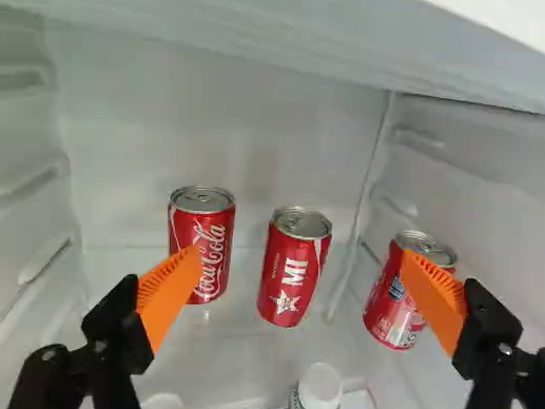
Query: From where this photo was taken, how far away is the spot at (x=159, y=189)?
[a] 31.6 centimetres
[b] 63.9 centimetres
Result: [a] 31.6 centimetres
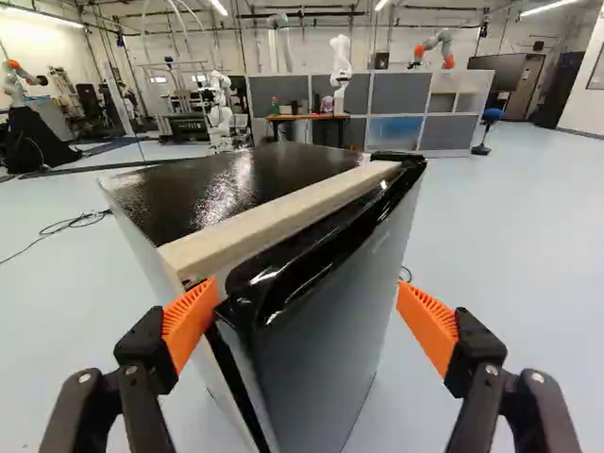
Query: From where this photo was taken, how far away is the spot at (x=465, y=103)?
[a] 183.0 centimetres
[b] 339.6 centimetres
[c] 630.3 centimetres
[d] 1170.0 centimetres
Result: [b] 339.6 centimetres
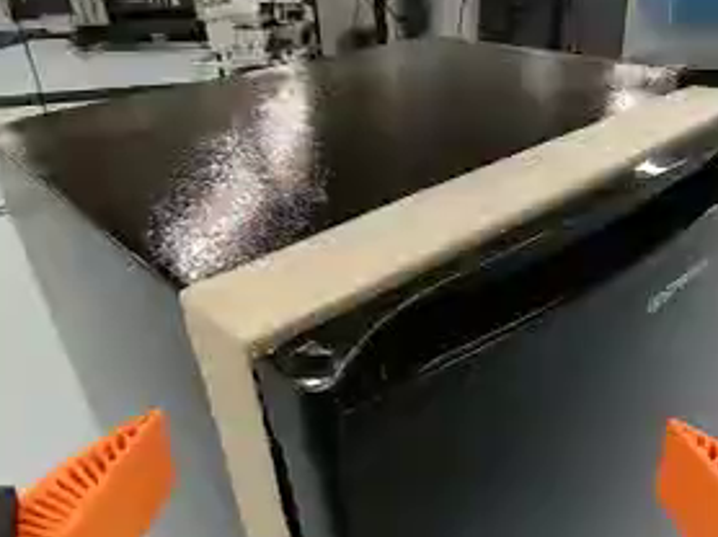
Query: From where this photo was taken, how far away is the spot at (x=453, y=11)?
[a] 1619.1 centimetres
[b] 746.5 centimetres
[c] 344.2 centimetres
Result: [c] 344.2 centimetres
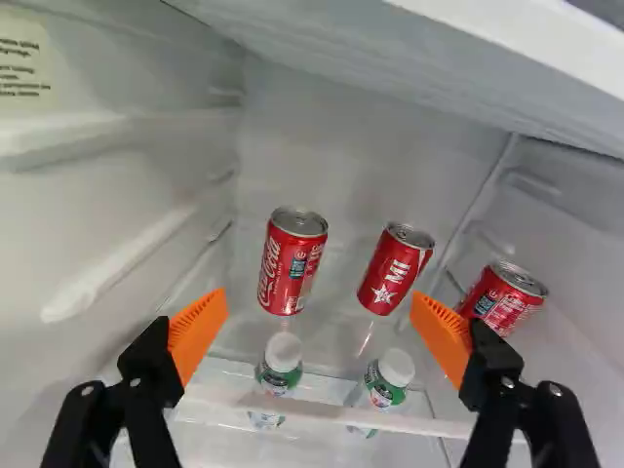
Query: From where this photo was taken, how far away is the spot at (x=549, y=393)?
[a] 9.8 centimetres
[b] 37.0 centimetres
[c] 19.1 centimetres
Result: [a] 9.8 centimetres
